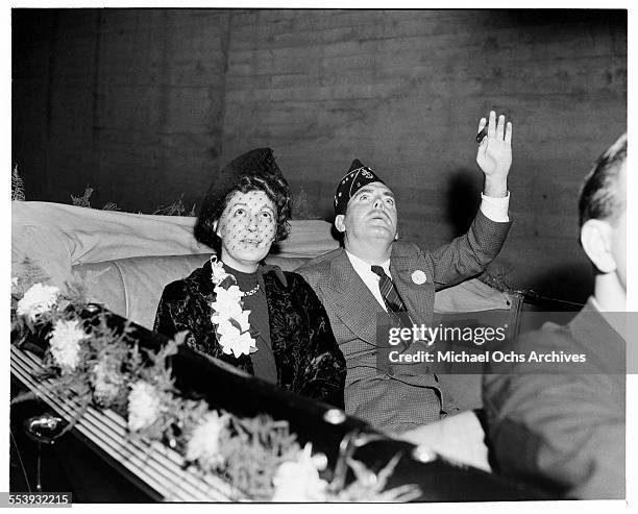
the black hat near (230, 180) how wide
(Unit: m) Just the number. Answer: 0.26
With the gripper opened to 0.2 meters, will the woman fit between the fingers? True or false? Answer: false
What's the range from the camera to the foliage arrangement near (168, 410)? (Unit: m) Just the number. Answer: 2.50
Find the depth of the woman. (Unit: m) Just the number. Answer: 2.94
